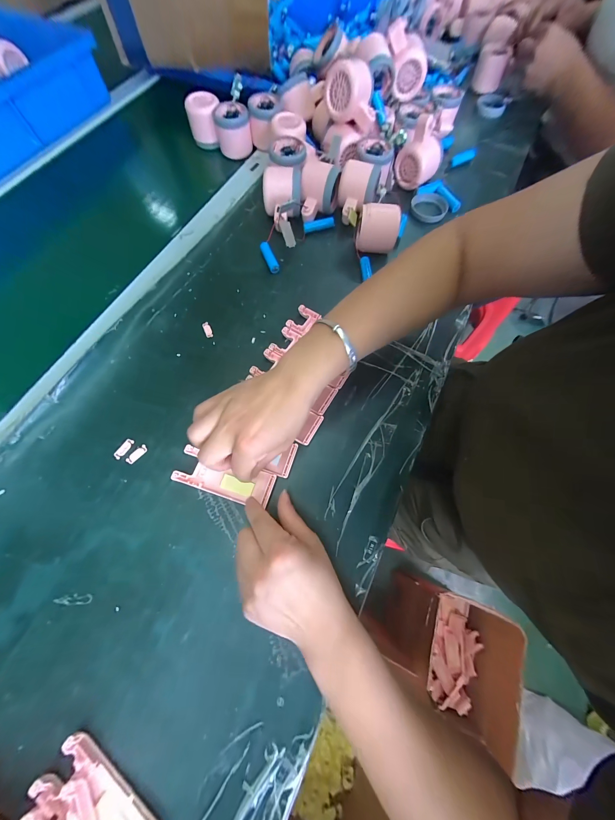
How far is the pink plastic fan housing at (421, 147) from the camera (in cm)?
42.0
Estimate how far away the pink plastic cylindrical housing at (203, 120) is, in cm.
45.4
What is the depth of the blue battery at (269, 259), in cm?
38.4
